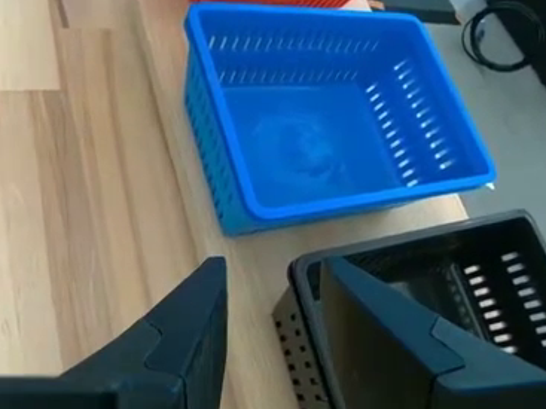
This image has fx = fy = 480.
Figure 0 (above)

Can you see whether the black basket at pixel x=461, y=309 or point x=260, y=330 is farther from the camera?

the black basket at pixel x=461, y=309

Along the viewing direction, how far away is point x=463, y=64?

196.0 centimetres

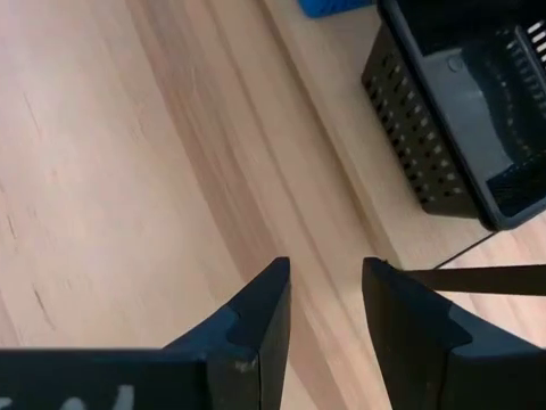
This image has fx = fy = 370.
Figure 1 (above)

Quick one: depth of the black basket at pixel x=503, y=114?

22.4 centimetres

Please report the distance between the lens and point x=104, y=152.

21.1 centimetres

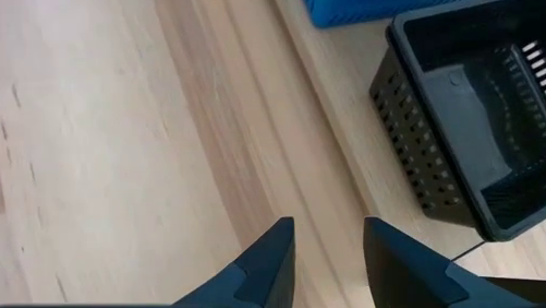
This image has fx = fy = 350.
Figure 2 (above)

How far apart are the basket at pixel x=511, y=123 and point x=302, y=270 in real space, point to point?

17.4 centimetres

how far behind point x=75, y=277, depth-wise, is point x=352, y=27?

3.3 centimetres

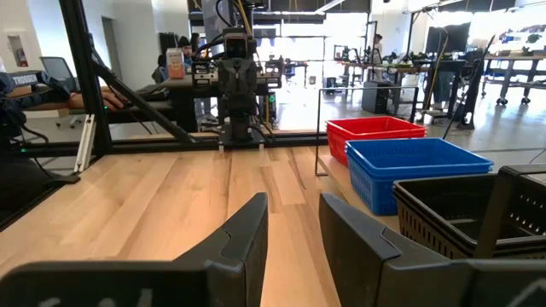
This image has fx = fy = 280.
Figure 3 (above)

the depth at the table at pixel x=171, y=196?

50.2 centimetres

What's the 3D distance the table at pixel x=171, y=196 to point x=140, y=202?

5.1 centimetres

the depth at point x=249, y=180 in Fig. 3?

55.7 centimetres

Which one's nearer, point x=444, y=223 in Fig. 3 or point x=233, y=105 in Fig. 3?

point x=444, y=223 in Fig. 3

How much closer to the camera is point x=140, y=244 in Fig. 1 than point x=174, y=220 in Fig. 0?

8.9 centimetres

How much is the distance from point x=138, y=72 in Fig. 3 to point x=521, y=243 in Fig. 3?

522.2 centimetres

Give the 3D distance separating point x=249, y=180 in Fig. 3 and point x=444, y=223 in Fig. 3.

38.1 centimetres

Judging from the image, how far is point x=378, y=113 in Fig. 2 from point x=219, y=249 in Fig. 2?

12.7 centimetres

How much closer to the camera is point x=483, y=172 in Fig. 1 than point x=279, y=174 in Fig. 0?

6.9 centimetres

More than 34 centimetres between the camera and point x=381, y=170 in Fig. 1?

no

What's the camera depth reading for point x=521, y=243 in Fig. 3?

16.4 centimetres

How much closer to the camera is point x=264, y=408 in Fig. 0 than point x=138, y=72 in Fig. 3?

436.1 centimetres

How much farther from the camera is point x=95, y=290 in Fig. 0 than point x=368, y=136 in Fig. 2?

4.8 centimetres

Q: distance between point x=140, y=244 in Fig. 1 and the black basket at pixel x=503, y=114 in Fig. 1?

23.3 centimetres

